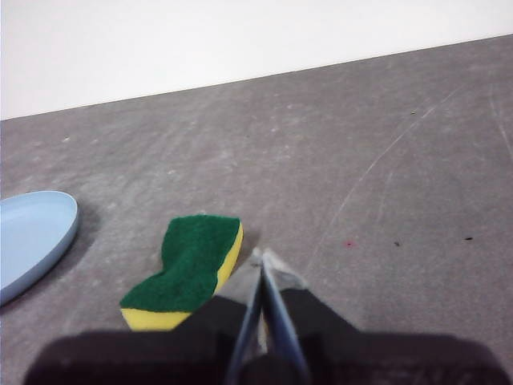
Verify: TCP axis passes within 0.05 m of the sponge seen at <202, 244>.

No

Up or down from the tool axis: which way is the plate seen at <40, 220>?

Down

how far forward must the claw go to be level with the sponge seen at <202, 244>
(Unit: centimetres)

14.1 cm

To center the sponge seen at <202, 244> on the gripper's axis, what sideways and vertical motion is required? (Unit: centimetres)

4.8 cm left / 7.3 cm down

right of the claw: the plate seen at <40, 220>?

No

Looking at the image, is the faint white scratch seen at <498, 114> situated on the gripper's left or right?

Right

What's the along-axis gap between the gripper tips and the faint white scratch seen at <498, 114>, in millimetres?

320 mm

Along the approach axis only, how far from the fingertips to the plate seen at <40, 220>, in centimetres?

26.9 cm

